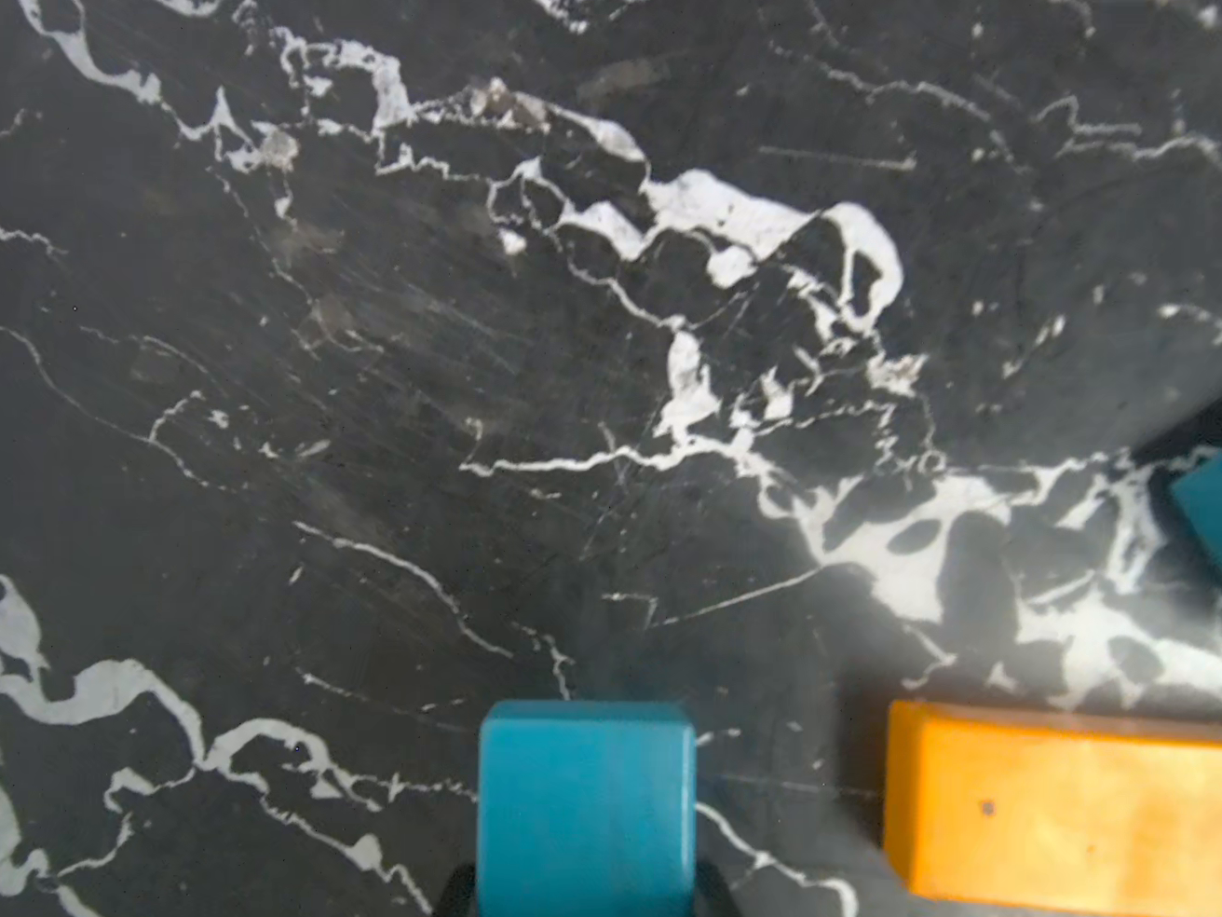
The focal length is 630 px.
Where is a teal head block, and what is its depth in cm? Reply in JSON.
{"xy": [587, 770], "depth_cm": 8.2}
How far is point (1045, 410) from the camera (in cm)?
11.3
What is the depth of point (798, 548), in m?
0.119
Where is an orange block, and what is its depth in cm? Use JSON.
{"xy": [1115, 816], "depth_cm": 10.1}
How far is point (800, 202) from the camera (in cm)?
11.8
